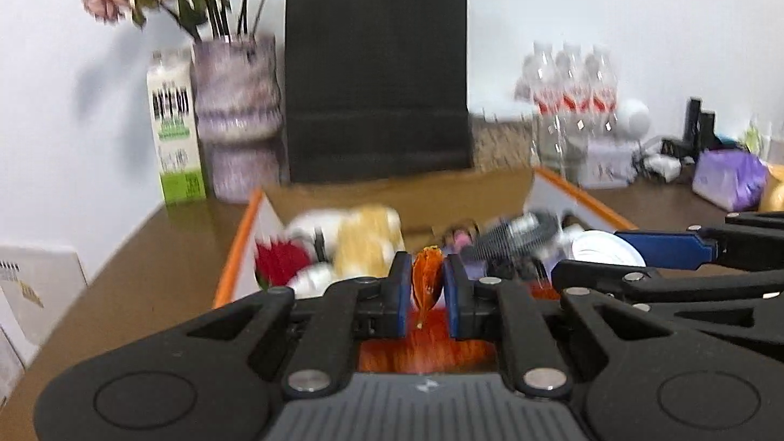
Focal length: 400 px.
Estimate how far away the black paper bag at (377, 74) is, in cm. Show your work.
Actual size: about 25.2 cm
Edge pixels: (285, 78), (466, 72)
Apparent size = sqrt((466 - 285)^2 + (78 - 72)^2) = 181 px
Distance from the camera = focal length * actual size / apparent size = 400 * 25.2 / 181 = 55.7 cm
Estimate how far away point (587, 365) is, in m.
0.07
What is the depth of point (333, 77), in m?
0.53
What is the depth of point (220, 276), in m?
0.37
